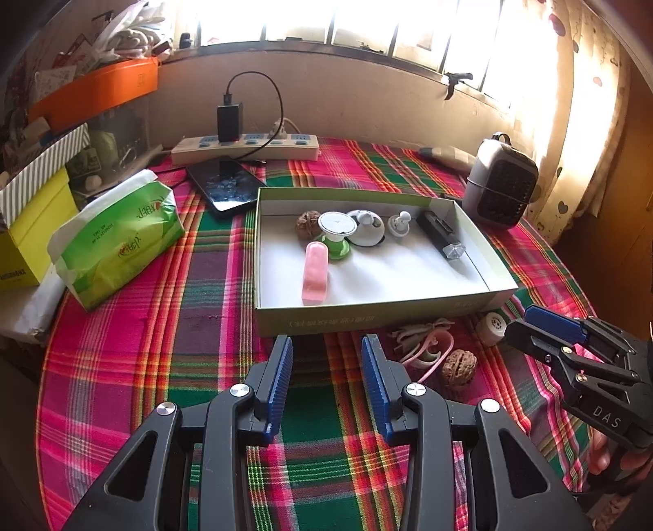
> Does the small white knob located at (400, 224) appear closer to the camera than the pink clip located at (315, 271) in this picture? Answer yes or no.
no
> Does the white round gadget located at (367, 228) appear closer to the camera than the green tissue pack located at (118, 241) in this picture? Answer yes or no.
no
> Does the walnut located at (308, 224) appear closer to the camera than the power strip located at (245, 147) in this picture? Answer yes or no.
yes
> Does the surface at (389, 380) appear closer to the camera than the small white puck located at (492, 329) in this picture? Answer yes or no.
yes
